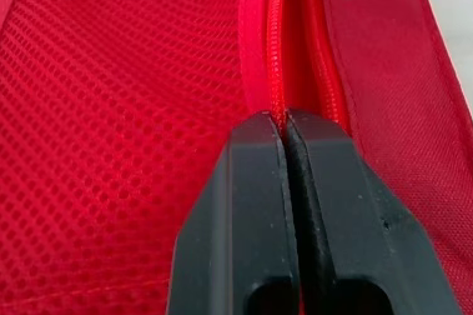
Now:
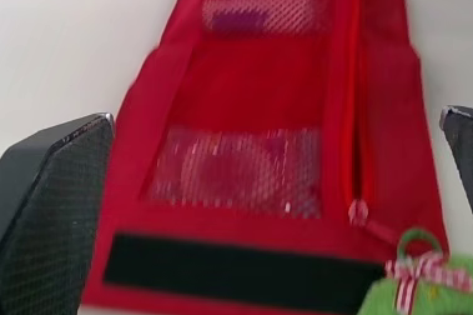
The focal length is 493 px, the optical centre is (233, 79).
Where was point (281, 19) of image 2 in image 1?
out of view
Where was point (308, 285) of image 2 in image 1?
out of view
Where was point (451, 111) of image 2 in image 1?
on the gripper
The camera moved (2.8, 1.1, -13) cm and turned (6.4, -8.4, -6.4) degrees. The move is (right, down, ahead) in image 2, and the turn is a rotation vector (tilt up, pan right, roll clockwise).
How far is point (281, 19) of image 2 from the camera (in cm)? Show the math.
Match in image 1: out of view, so can't triangulate
Estimated depth ≈ 33.8 cm
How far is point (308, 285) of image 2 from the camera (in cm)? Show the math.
Match in image 1: out of view, so can't triangulate
Estimated depth ≈ 20.5 cm
